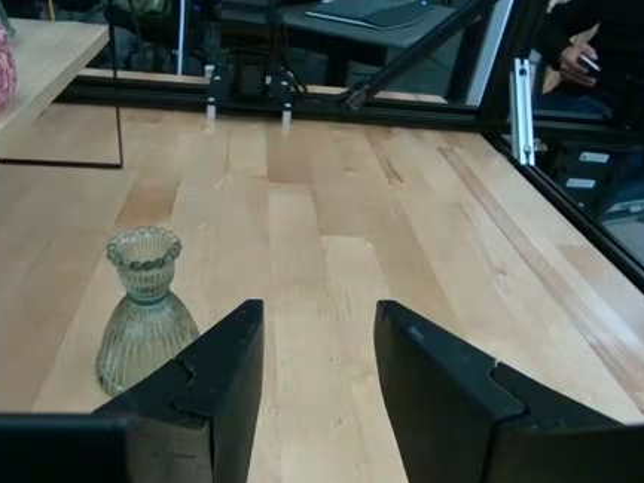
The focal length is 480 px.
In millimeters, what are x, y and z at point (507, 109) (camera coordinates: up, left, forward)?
(194, -269, 729)

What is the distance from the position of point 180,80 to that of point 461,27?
0.418 m

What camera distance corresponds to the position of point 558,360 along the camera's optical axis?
1.201 ft

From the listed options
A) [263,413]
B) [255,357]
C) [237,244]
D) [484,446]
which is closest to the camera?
[484,446]

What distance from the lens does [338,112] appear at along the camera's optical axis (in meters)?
0.712

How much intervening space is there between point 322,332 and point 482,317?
0.435ft

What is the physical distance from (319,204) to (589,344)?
0.266 metres

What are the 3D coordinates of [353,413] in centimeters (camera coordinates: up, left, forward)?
(-10.5, -1.8, 29.6)

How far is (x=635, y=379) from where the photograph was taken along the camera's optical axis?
14.31 inches

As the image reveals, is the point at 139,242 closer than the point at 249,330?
No

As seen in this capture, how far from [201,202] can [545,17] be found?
53.4 centimetres

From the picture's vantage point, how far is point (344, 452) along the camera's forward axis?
0.274 metres

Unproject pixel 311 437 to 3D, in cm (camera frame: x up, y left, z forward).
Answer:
(-11.3, 0.7, 27.9)

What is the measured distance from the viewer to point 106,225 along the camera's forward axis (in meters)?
0.420

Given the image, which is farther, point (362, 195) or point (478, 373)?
point (362, 195)

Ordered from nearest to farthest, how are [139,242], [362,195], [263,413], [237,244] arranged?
1. [139,242]
2. [263,413]
3. [237,244]
4. [362,195]

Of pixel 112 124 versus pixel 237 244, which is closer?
pixel 237 244

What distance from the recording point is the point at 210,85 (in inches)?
26.86

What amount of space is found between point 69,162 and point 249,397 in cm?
51.4

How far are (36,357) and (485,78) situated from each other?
681 mm

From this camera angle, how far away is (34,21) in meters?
0.410

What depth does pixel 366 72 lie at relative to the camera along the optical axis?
3.321 ft

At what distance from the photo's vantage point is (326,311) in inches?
14.58
